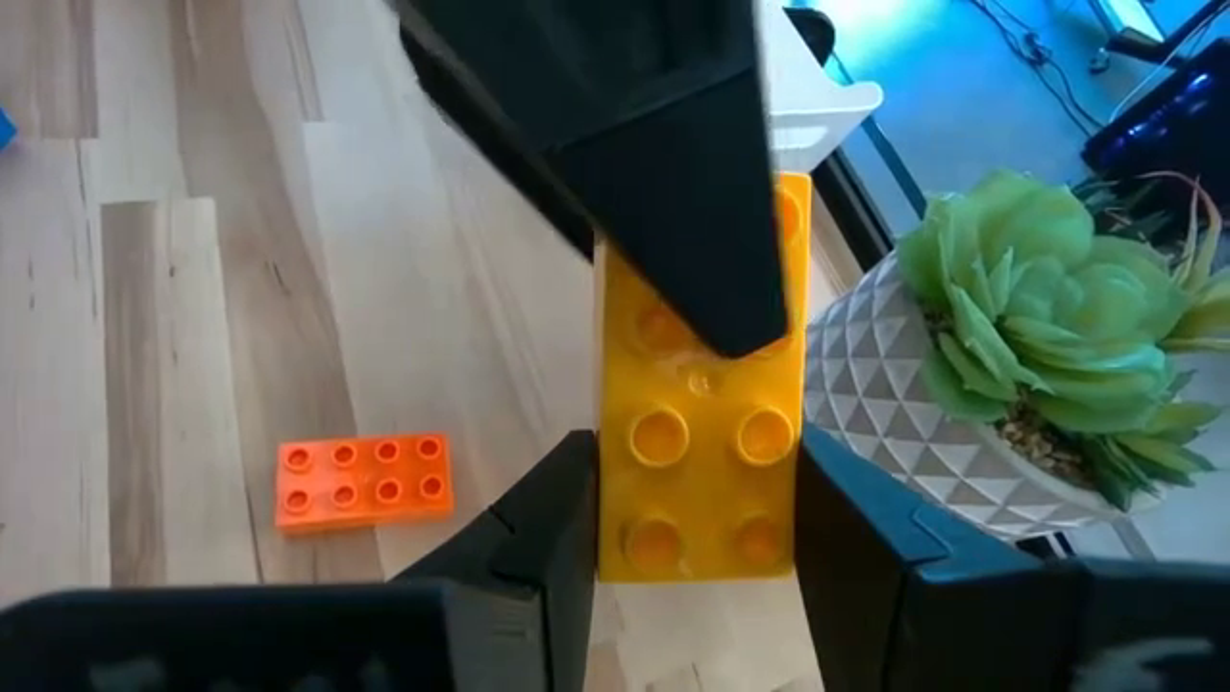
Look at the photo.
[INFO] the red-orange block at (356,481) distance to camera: 9 in.
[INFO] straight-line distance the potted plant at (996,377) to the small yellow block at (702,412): 6 in.
